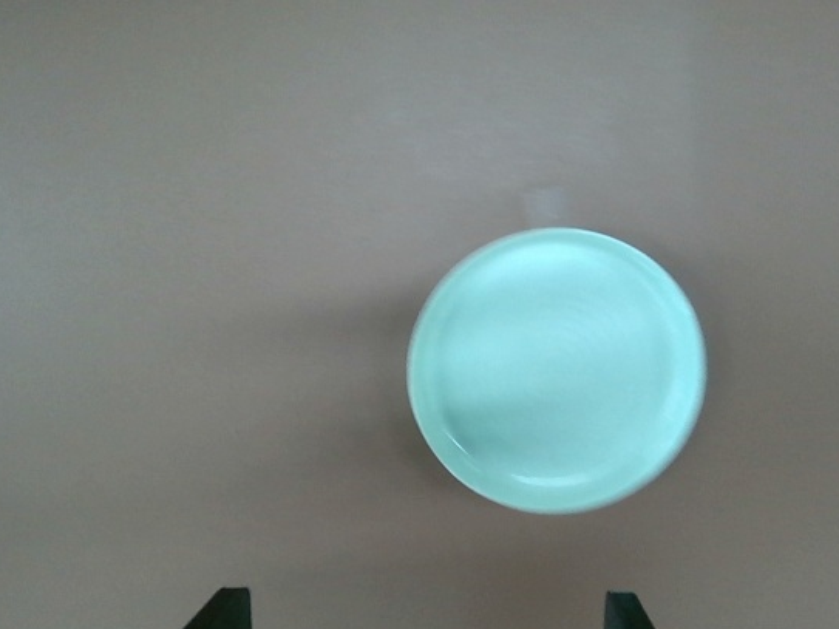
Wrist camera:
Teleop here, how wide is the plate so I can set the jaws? 18.9 cm
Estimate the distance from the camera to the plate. 38.6 cm
